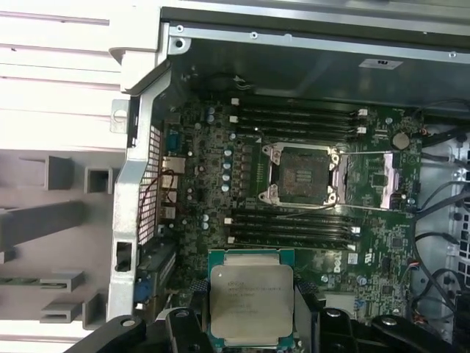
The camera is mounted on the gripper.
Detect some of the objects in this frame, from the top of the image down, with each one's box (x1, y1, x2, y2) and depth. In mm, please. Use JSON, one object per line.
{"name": "green motherboard", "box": [162, 97, 422, 322], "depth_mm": 342}
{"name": "black cable", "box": [411, 98, 470, 118], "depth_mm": 309}
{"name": "black cable", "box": [422, 126, 470, 148], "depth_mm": 362}
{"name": "black cable", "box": [422, 152, 470, 171], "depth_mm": 360}
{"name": "black cable", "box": [416, 191, 470, 220], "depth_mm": 297}
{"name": "black cable", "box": [411, 222, 455, 313], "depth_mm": 344}
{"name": "black cable", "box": [415, 232, 460, 245], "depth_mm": 358}
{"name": "black cable", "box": [413, 268, 466, 302], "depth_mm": 344}

